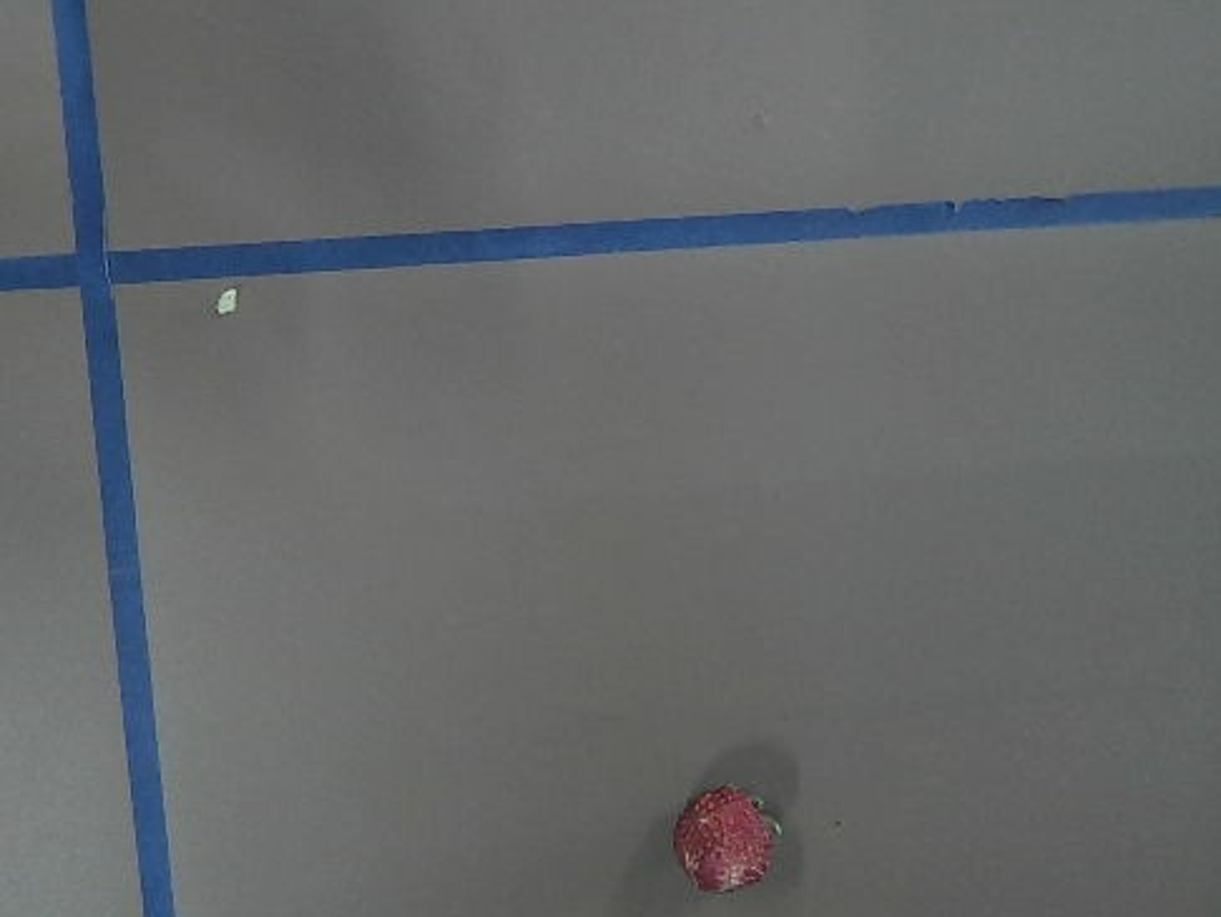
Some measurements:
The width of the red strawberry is 0.031 m.
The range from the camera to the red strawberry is 0.354 m.
